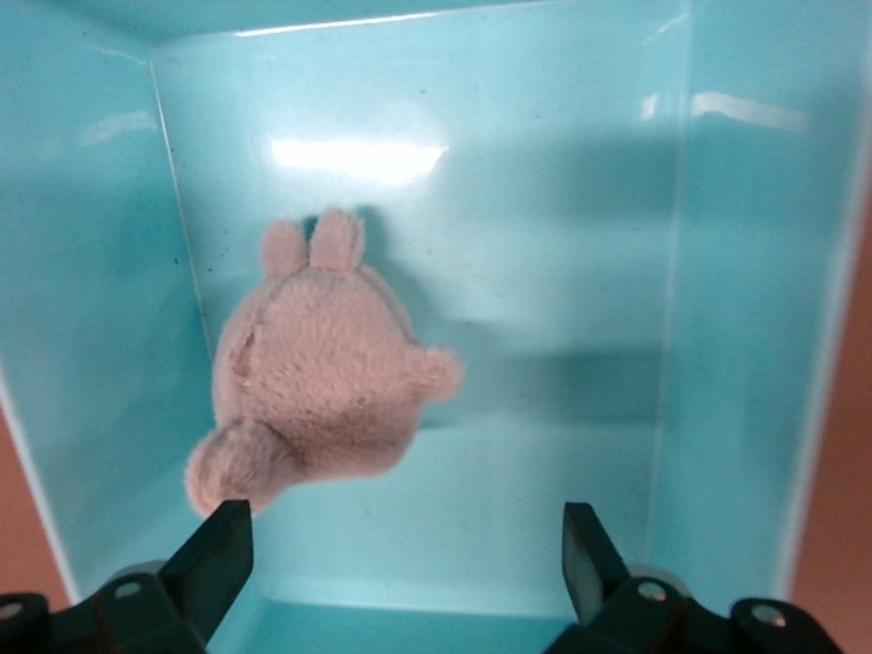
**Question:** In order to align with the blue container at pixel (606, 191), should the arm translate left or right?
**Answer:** It's right for the blue container at pixel (606, 191).

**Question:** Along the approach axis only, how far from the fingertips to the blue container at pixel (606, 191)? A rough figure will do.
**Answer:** 62mm ahead.

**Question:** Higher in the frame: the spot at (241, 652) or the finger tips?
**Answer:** The finger tips are higher in the frame.

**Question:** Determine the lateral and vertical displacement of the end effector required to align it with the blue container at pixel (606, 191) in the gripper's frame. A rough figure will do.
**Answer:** The gripper should go 78mm to the right and 115mm up.

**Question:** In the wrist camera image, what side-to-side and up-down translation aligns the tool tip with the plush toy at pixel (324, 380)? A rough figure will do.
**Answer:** Shift 29mm to the left and 44mm up.

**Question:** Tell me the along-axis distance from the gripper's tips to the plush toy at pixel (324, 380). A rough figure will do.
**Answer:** Still 22mm.

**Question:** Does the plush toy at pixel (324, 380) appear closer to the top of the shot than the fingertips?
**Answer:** Yes.

